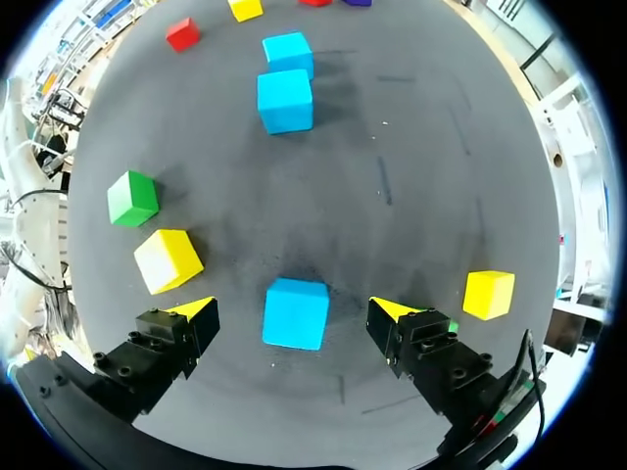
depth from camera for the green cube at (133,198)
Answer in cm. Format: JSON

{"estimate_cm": 10.6}

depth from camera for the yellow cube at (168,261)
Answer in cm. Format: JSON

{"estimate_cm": 9.8}

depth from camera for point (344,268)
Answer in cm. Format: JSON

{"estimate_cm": 12.1}

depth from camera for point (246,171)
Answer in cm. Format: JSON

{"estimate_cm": 12.8}

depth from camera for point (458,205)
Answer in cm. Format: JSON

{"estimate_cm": 11.7}

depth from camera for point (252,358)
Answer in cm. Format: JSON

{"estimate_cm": 12.3}

